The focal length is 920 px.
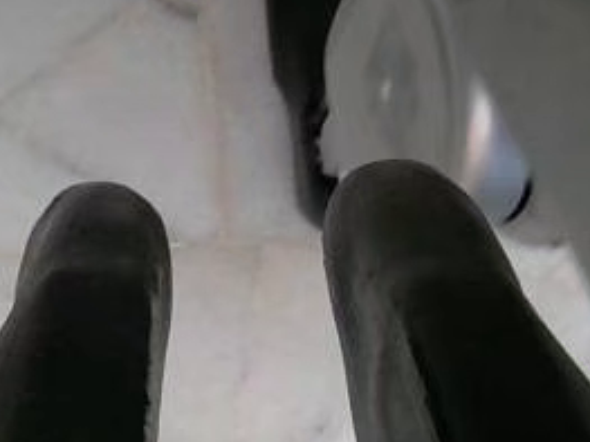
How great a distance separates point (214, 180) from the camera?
0.60m

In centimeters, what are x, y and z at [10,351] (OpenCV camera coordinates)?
(-2.2, 1.0, 6.8)

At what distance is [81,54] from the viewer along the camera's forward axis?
57.0 centimetres

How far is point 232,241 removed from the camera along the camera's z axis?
2.000 feet

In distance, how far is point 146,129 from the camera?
0.59m

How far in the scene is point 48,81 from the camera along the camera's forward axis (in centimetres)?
57.2

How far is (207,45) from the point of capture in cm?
57.8

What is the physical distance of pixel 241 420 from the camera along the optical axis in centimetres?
63.9

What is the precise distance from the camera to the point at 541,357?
0.231 feet

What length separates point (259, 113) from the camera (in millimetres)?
591
